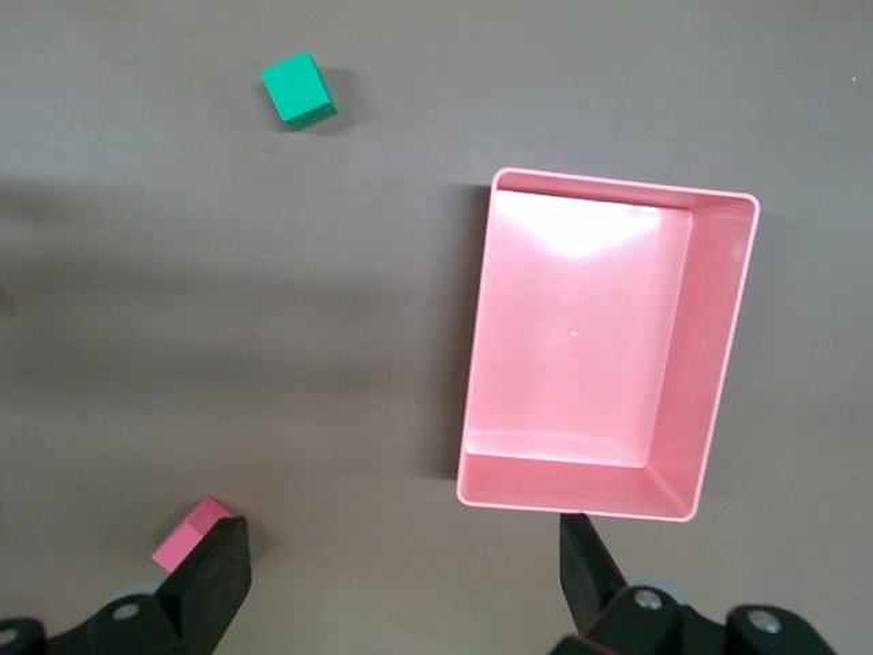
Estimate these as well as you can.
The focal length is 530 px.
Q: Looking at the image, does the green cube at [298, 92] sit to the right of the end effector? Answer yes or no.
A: no
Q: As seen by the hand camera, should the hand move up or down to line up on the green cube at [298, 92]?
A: up
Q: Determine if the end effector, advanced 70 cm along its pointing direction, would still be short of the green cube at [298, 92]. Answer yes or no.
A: no
